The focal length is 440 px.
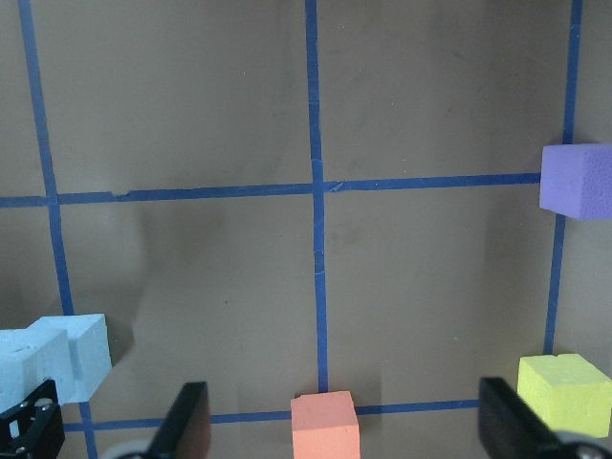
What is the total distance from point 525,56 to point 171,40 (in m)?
0.314

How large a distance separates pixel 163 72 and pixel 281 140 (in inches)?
4.66

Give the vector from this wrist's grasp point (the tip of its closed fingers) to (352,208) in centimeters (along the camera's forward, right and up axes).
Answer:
(26.3, 3.0, 7.7)

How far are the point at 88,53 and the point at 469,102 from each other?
34.0 cm

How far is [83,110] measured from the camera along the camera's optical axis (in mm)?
394

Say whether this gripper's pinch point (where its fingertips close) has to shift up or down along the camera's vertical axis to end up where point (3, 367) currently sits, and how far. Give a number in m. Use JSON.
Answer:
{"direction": "down", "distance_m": 0.041}

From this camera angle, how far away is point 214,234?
0.423m

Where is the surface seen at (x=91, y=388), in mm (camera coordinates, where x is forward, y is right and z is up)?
(400, -195, -144)

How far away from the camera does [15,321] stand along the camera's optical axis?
1.423 ft

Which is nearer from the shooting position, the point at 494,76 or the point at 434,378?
the point at 494,76

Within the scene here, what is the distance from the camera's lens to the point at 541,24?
1.294 ft

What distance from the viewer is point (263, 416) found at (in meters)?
0.466

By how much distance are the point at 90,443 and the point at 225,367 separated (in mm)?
167

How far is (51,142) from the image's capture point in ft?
1.307

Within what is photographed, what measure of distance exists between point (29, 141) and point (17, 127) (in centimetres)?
1.5

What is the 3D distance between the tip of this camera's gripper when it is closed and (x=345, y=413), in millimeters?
290

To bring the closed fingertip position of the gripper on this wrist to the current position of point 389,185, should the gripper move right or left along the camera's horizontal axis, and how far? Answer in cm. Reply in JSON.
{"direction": "right", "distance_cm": 6.5}

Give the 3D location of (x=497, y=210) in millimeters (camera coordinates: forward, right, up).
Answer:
(429, 183, 18)

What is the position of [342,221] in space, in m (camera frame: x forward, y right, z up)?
(0.425, 0.033, 0.008)

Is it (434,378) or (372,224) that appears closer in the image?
(372,224)

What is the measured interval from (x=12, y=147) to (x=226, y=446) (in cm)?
36.0

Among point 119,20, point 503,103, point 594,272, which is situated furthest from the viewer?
point 594,272

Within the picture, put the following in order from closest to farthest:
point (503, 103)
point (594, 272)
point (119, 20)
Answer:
point (119, 20)
point (503, 103)
point (594, 272)

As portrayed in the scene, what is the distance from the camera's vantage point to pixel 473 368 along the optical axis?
465 millimetres

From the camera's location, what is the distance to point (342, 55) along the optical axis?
39.3 centimetres

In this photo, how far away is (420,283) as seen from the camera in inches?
17.40
